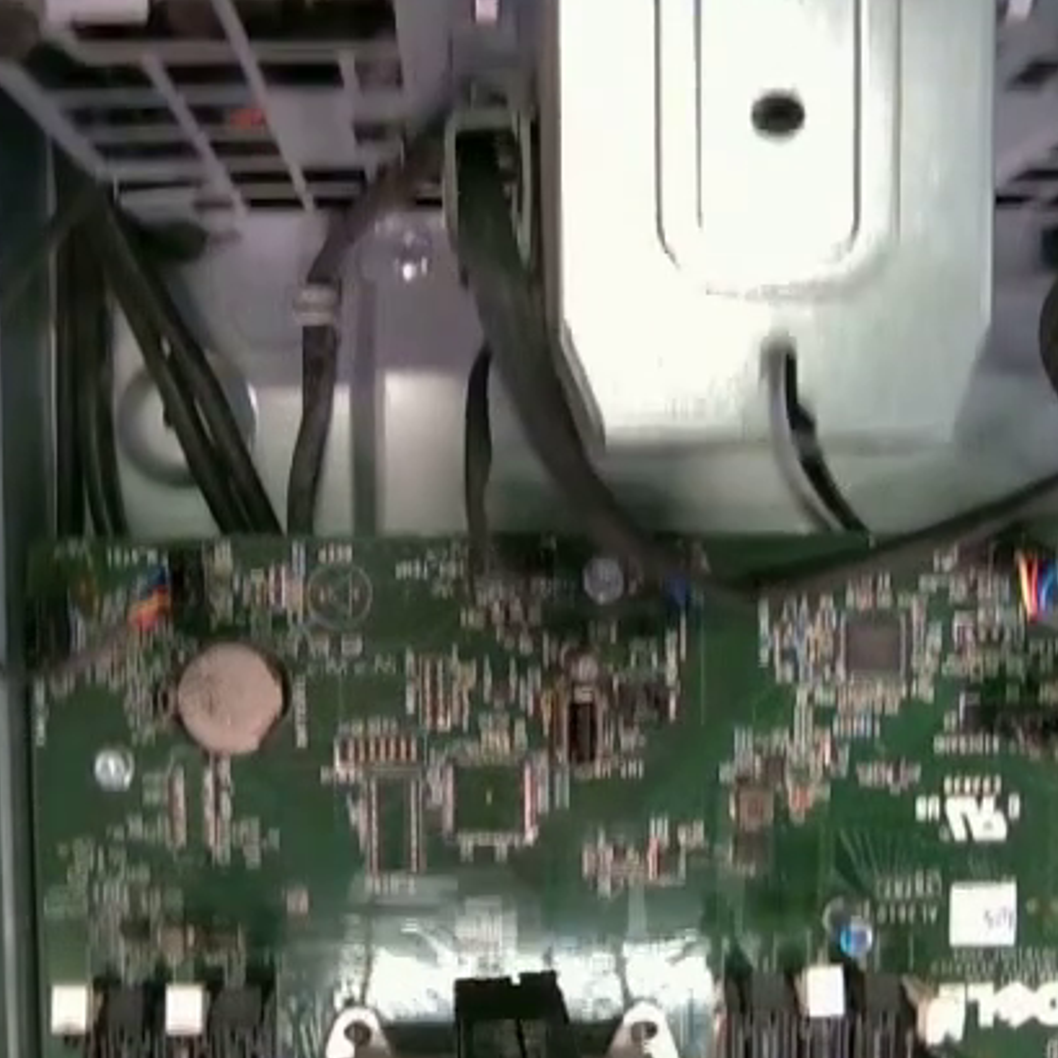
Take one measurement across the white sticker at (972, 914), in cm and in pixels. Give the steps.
Actual size: about 1.3 cm
Opposite edges: (950, 914), (1015, 914)
Apparent size = 1015 - 950 = 65 px
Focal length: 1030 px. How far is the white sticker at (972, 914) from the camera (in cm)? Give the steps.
Depth = focal length * actual size / apparent size = 1030 * 1.3 / 65 = 20.6 cm
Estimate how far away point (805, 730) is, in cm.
19.7
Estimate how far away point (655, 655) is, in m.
0.196
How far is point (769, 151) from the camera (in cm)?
11.2
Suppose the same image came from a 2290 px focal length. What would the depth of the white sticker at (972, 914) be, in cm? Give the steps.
Depth = focal length * actual size / apparent size = 2290 * 1.3 / 65 = 45.8 cm
